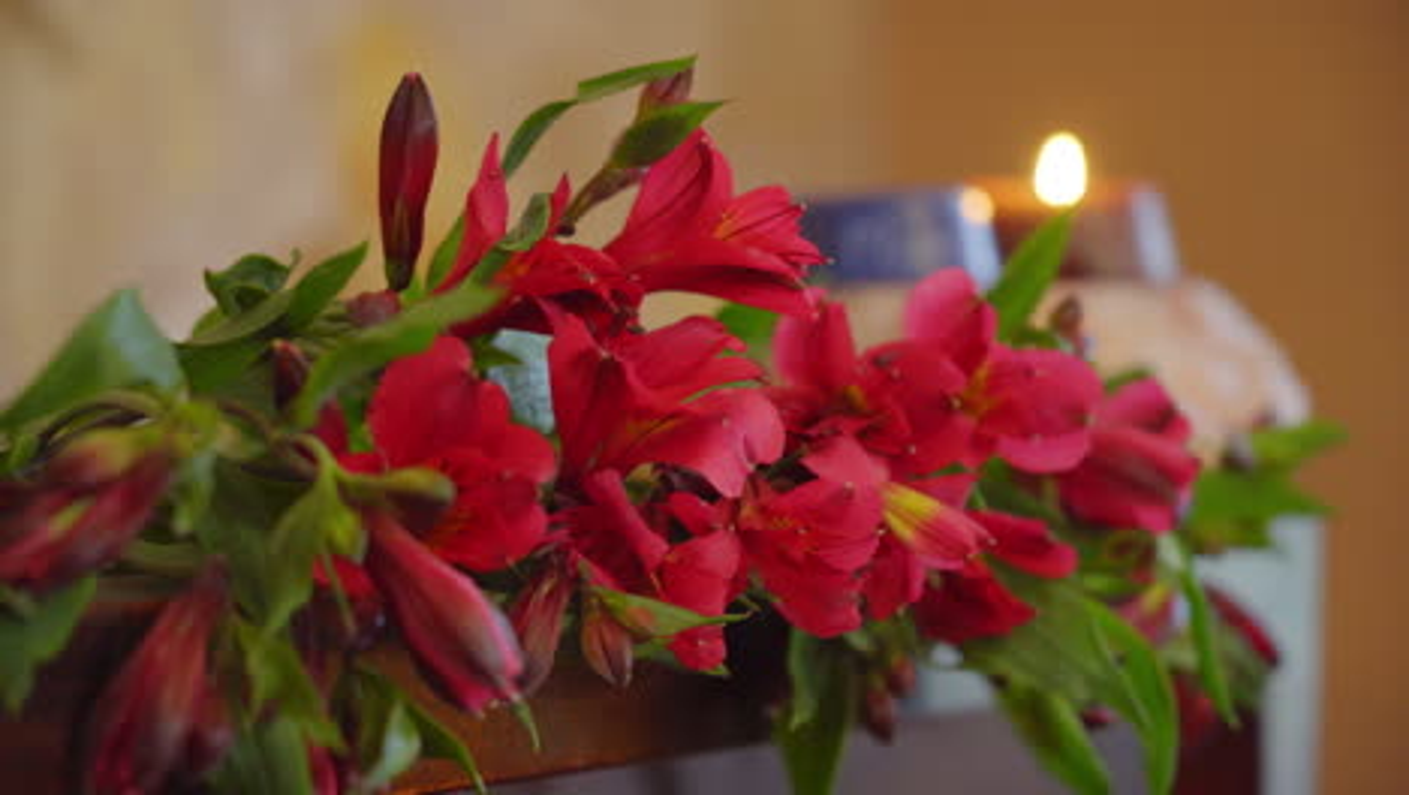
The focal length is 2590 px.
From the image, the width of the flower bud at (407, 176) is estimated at 10 mm.
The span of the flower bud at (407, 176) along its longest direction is 42 mm.
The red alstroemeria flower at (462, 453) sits 449 mm from the camera.
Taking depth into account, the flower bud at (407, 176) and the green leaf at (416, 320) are 71 mm apart.
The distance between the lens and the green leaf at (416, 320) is 438 mm.
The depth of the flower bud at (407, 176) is 502 mm.
